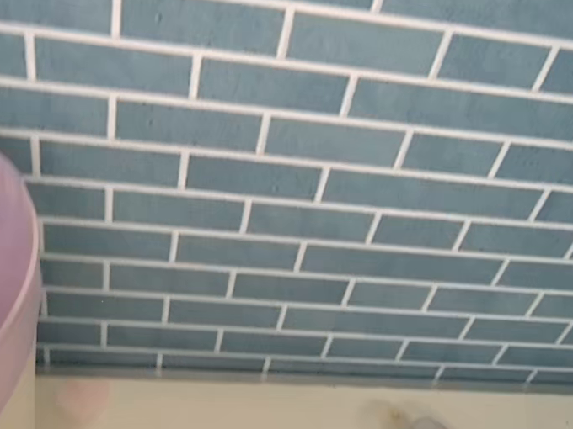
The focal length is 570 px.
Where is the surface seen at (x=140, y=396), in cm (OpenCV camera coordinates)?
(-15.6, 18.1, 57.6)

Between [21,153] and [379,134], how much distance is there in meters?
0.302

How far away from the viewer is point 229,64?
439 mm

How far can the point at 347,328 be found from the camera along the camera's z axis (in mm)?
643

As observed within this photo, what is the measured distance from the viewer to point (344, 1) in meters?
0.427

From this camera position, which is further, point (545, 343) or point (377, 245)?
point (545, 343)

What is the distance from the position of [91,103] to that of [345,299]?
0.326 m

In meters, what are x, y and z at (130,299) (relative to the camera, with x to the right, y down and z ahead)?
(-0.163, 0.083, 0.563)

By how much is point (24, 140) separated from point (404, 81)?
0.312 m

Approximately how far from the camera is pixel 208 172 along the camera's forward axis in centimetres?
49.2

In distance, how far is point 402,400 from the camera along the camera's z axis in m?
0.659

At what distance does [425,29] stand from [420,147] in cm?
10.1

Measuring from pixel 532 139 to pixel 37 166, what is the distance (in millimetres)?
432

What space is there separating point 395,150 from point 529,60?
0.121 meters

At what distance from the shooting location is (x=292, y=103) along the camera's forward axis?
0.468 m

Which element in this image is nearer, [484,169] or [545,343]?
[484,169]

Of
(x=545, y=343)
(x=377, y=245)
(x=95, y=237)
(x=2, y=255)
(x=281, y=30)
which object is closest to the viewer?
(x=2, y=255)

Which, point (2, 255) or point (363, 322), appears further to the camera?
point (363, 322)

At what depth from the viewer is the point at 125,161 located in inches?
18.54

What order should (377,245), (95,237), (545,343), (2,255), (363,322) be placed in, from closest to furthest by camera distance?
(2,255) → (95,237) → (377,245) → (363,322) → (545,343)

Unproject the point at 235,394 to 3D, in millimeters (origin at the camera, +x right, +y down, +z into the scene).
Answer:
(-59, 185, 607)

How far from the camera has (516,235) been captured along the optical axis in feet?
1.967

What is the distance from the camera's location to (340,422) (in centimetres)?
61.6
